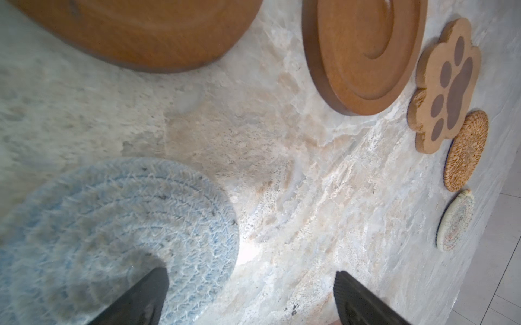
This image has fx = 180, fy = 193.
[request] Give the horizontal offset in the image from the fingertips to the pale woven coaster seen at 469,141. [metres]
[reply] That's 0.309 metres right.
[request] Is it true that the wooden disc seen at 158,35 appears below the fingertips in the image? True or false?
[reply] False.
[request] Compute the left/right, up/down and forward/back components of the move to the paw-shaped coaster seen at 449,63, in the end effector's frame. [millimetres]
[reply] The fingertips will meet the paw-shaped coaster seen at 449,63 after a gripper-frame move of 197 millimetres right, 97 millimetres up and 143 millimetres forward.
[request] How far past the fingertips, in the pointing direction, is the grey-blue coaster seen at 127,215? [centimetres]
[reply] 0.7 centimetres in the pointing direction.
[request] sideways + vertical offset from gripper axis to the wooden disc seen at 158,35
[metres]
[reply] To line the gripper up with the wooden disc seen at 158,35 in its own frame, it should move 0.036 metres left and 0.101 metres up.
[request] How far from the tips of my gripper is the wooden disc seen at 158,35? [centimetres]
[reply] About 11.0 centimetres.
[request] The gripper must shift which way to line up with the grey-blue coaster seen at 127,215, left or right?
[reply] Looks like left.
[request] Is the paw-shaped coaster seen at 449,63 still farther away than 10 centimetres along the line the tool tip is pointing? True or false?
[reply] true
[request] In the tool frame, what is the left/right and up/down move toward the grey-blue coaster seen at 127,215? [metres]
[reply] To center the grey-blue coaster seen at 127,215 on the tool axis, the gripper moves 0.057 metres left and 0.033 metres up.
